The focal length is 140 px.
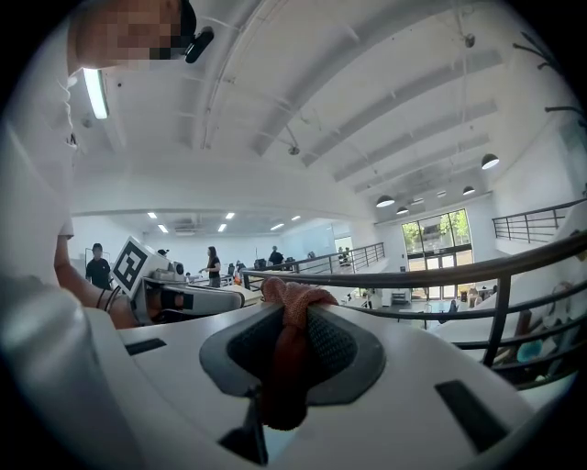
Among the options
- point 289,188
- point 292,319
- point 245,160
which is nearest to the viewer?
point 292,319

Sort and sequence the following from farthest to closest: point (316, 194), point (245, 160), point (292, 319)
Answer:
1. point (316, 194)
2. point (245, 160)
3. point (292, 319)

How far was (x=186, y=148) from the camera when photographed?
6.624ft

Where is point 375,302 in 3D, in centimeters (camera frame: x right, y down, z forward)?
(392.2, 328.1, 576.8)

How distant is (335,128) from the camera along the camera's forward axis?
269.5 cm

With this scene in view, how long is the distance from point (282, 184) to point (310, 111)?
1756 millimetres

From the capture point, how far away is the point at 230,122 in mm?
2004

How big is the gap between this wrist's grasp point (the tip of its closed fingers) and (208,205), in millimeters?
2687

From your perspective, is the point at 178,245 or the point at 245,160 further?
the point at 178,245

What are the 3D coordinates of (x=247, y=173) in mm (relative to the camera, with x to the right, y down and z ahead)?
(-1036, -1330, 2798)

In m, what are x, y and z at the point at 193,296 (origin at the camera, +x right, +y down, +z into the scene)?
(-0.120, 0.074, 0.135)

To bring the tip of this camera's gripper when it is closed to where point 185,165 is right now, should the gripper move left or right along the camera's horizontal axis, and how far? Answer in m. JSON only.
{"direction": "left", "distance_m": 2.004}

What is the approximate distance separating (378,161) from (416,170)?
170.3 cm

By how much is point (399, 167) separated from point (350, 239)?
10.815ft

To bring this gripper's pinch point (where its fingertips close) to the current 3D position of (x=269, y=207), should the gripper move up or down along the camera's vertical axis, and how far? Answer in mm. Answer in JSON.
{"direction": "up", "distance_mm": 650}

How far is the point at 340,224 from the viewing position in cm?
584.5

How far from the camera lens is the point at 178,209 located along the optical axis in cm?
193.8

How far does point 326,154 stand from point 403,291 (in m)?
6.971

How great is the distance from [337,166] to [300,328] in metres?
4.919

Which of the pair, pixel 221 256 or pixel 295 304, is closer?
pixel 295 304

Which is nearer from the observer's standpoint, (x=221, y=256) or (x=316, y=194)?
(x=316, y=194)

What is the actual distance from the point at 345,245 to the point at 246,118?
17.914 feet

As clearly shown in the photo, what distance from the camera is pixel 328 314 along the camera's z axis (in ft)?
0.256

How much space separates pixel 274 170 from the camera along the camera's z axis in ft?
10.720

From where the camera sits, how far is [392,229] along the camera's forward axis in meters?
6.321

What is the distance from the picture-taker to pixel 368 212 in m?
6.108

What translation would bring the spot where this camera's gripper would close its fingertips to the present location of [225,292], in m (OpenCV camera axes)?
(-0.080, 0.019, 0.049)
